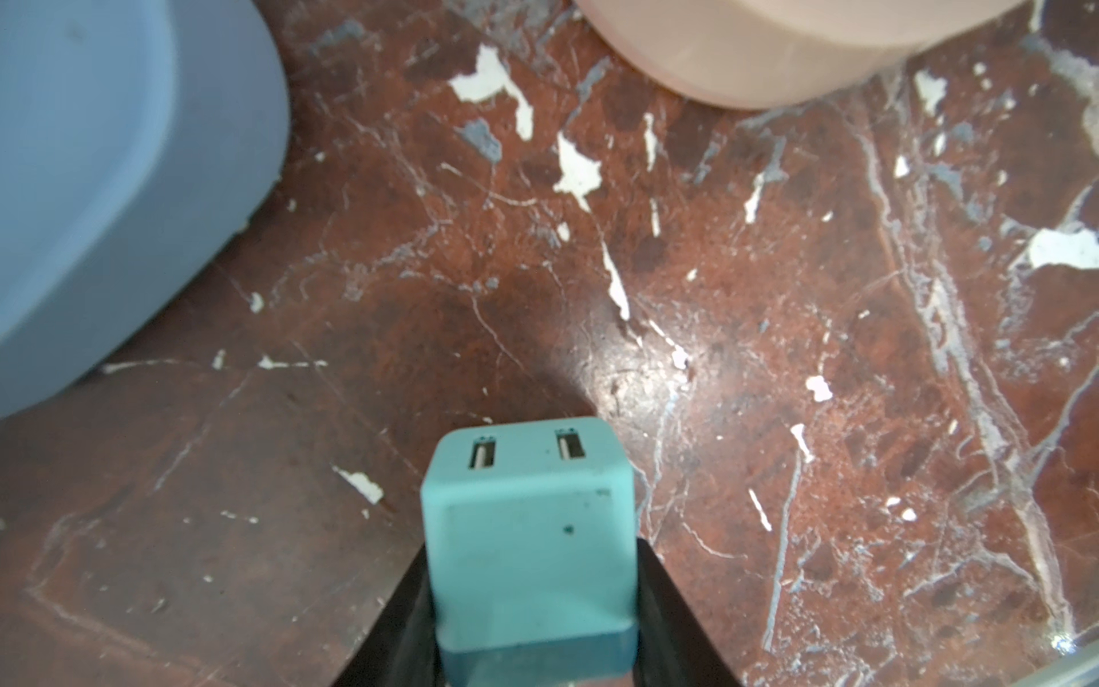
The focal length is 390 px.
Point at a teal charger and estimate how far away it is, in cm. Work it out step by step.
Position in the image: (528, 488)
Opposite edges: (428, 562), (636, 545)
Size in pixels = sqrt((636 - 428)**2 + (562 - 545)**2) = 209 px
Real size ~ 3.9 cm
Depth = focal length * real size / size in pixels = 390 * 3.9 / 209 = 7.3 cm
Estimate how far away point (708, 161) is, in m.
0.08
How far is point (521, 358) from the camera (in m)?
0.09
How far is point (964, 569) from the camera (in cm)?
12.5
